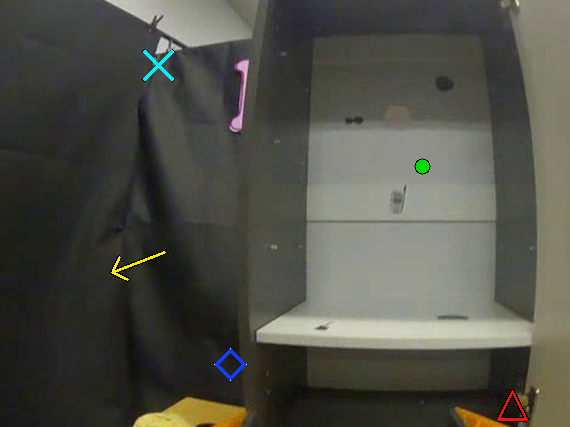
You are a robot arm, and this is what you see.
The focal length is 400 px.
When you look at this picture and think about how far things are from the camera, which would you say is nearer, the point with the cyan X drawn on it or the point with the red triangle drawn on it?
point with the red triangle drawn on it
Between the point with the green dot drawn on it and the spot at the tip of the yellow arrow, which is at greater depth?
spot at the tip of the yellow arrow
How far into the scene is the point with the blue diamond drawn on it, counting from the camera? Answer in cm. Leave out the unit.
98.0
